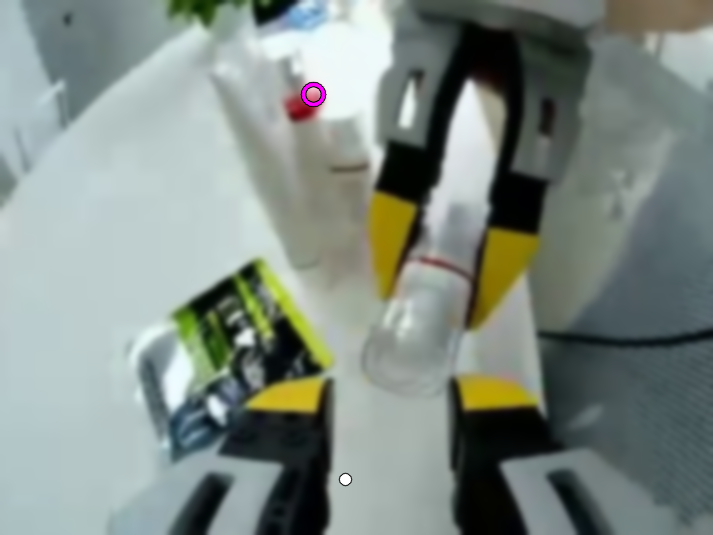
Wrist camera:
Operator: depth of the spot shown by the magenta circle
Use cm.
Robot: Approx. 19.5 cm
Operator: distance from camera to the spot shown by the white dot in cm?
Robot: Approx. 18.3 cm
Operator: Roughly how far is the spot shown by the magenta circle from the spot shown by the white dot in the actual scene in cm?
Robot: Approx. 24.2 cm
